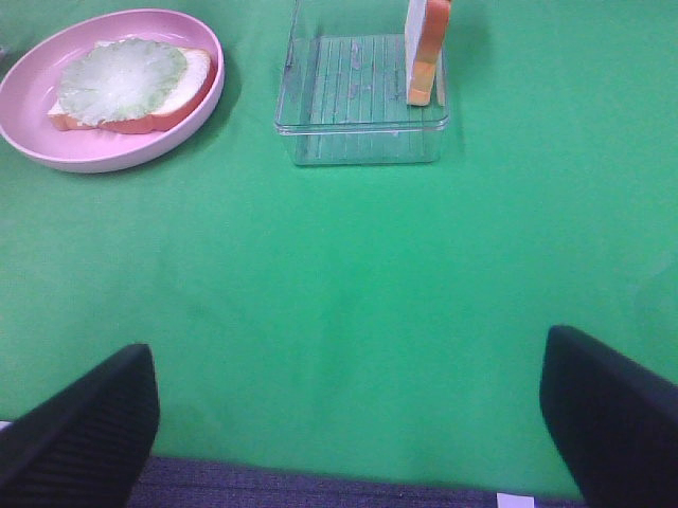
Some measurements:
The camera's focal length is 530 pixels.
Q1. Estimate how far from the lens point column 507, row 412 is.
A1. About 0.309 metres.

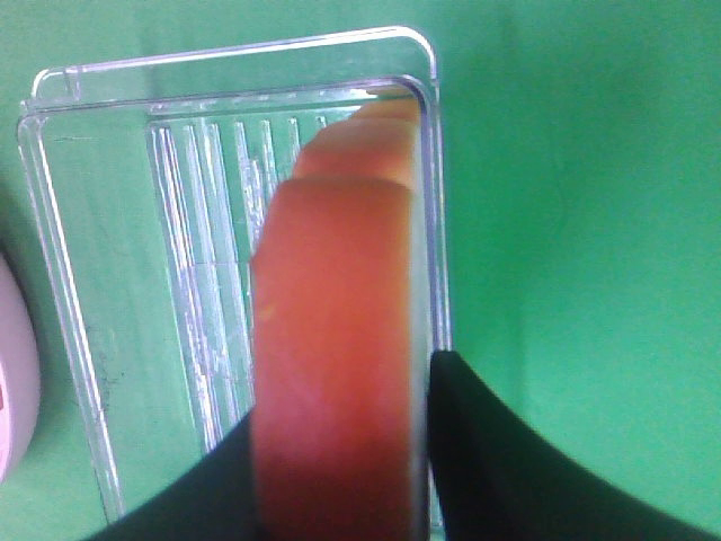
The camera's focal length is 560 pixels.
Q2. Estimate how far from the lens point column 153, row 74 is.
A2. About 0.216 metres.

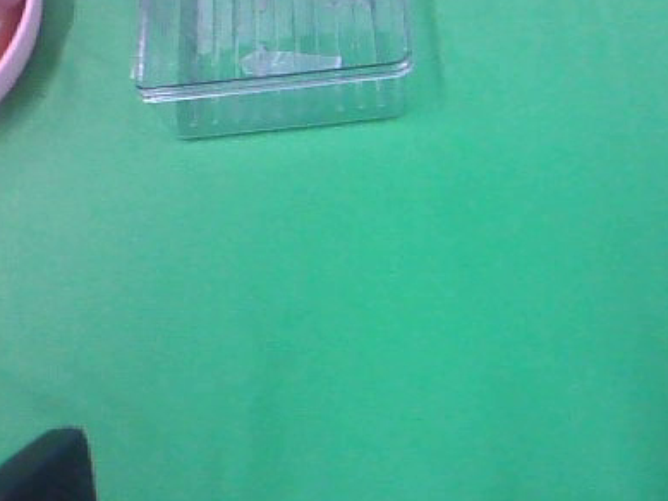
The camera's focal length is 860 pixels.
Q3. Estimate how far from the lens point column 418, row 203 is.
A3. About 0.411 metres.

